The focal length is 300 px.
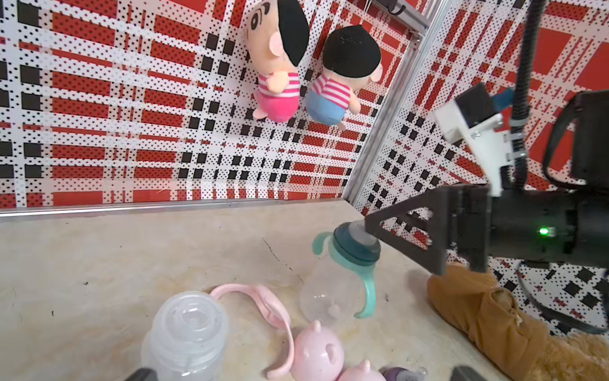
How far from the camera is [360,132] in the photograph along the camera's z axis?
2.860 ft

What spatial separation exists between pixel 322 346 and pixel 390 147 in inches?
25.19

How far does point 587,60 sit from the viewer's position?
0.584 metres

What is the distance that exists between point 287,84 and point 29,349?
443mm

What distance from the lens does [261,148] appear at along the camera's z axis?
70.1 cm

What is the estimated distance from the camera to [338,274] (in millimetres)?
407

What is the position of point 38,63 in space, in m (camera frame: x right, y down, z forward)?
(-0.341, -0.151, 0.396)

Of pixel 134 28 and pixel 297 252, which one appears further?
pixel 297 252

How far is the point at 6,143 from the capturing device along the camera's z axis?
0.418m

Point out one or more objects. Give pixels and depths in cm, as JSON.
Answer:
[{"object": "teal-collared bottle", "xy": [338, 281], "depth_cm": 41.2}]

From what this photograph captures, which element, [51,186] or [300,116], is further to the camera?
[300,116]

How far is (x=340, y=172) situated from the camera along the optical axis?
2.976 feet

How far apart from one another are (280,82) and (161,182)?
0.979 feet

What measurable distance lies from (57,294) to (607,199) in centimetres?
52.1

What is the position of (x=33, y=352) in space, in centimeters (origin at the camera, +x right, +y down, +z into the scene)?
(-25.9, 14.5, 27.9)

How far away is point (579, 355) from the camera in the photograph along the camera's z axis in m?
0.447

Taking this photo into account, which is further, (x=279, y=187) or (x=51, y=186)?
(x=279, y=187)

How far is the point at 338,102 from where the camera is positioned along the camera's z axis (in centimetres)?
61.3
